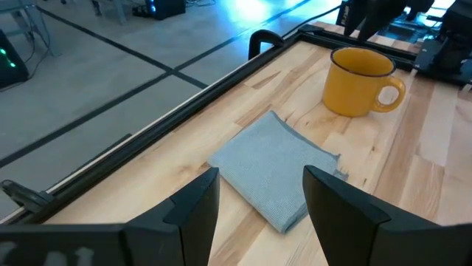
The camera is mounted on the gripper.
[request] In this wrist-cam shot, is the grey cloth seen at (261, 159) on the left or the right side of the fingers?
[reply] Right
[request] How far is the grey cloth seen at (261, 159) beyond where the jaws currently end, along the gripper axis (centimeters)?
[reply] Roughly 23.3 cm
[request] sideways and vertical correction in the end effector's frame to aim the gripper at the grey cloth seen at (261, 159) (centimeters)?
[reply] Right 2.4 cm, down 10.3 cm
